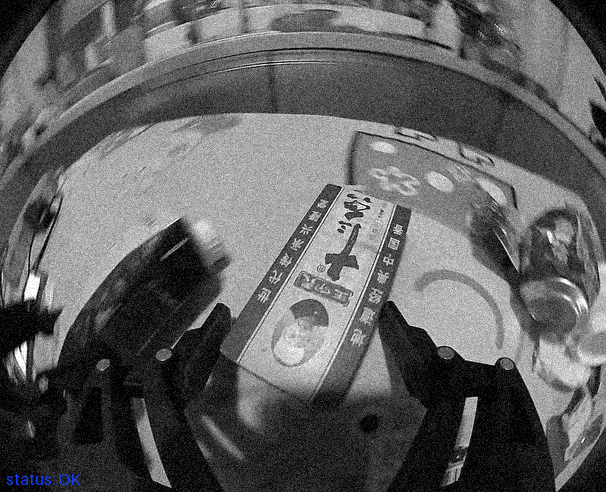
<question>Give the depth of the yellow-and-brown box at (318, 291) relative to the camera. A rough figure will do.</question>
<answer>11 cm</answer>
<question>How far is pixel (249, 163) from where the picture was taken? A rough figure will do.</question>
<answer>22 cm</answer>
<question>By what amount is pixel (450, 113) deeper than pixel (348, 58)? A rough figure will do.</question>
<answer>10 cm</answer>
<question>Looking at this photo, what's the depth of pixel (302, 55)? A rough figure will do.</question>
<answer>40 cm</answer>
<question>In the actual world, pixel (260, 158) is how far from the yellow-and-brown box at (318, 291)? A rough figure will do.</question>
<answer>16 cm</answer>
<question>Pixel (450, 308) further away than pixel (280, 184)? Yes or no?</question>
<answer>no</answer>
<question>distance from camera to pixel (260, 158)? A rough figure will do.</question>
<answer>22 cm</answer>
